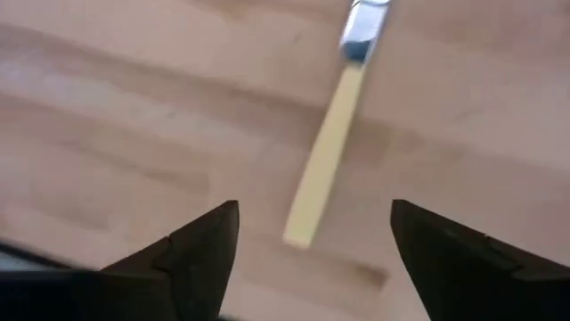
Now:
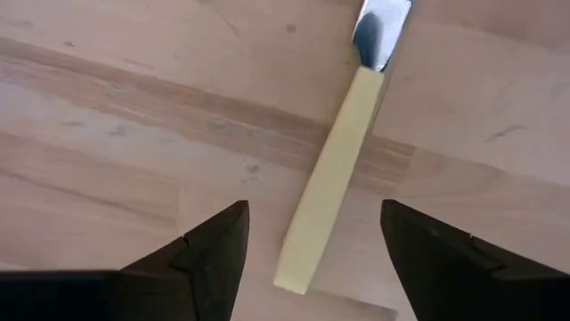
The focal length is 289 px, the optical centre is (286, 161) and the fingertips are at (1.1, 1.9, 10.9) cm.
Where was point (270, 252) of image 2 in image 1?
[280, 215]
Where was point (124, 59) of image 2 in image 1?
[178, 62]
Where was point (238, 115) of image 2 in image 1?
[257, 102]
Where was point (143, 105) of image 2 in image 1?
[189, 97]
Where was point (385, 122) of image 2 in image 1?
[369, 106]
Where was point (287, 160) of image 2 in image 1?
[292, 138]
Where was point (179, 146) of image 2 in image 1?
[212, 127]
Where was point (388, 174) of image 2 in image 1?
[374, 148]
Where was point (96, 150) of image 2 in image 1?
[151, 131]
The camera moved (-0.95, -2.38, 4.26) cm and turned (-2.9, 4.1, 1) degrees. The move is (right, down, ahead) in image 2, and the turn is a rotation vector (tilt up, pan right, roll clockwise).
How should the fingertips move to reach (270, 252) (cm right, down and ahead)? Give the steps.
Match in image 1: (280, 215)
Lens distortion: small
Corrected for the turn = (280, 215) rotated by (2.9, -4.1, -1) degrees = (260, 200)
Parallax in y = 200 - 252 = -52 px
Pixels from centre = 200 - 161 = 39 px
Depth = (focal length * move down - pixels from centre * move ahead) / parallax = (289 * (-2.38) - 39 * 4.26) / (-52) = (-687.82 - 166.14) / (-52) = -853.96 / (-52) = 16.4 cm
Right of the camera = (x - centre x) * depth / focal length = (270 - 286) * 16.4 / 289 = -0.9 cm
Down from the camera = (y - centre y) * depth / focal length = (252 - 161) * 16.4 / 289 = 5.2 cm
From the fingertips = (right, down, depth) - fingertips = (-0.9, 5.2, 16.4) - (1.1, 1.9, 10.9) = (-2.0, 3.3, 5.5) cm
Would the fingertips close on that exact spot? no
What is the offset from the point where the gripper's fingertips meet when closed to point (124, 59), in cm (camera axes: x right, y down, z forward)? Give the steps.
Match in image 1: (178, 62)
Lens distortion: small
Corrected for the turn = (178, 62) rotated by (2.9, -4.1, -1) degrees = (149, 44)
Parallax in x = 149 - 124 = 25 px
Pixels from centre = 149 - 286 = -137 px
Depth = (focal length * move right - pixels from centre * move ahead) / parallax = (289 * (-0.95) - (-137) * 4.26) / 25 = (-274.55 - (-583.62)) / 25 = 309.07 / 25 = 12.4 cm
Right of the camera ~ -7.1 cm
Down from the camera ~ -4.4 cm
From the fingertips = (right, down, depth) - fingertips = (-7.1, -4.4, 12.4) - (1.1, 1.9, 10.9) = (-8.2, -6.3, 1.5) cm
Would the fingertips close on that exact spot? no
